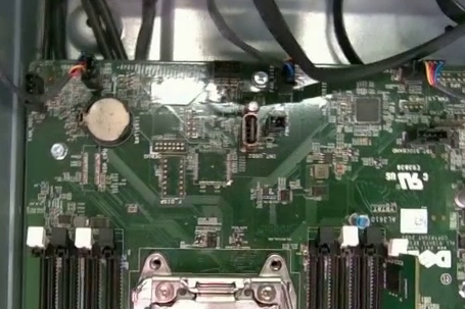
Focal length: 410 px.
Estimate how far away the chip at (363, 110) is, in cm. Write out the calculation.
Physical span ≈ 1.2 cm
Endpoints: (355, 110), (380, 110)
Apparent span = 380 - 355 = 25 px
Distance from the camera = focal length × physical span / apparent span = 410 × 1.2 / 25 = 19.7 cm
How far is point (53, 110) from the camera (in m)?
0.191
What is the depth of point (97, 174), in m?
0.191
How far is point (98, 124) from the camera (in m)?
0.185
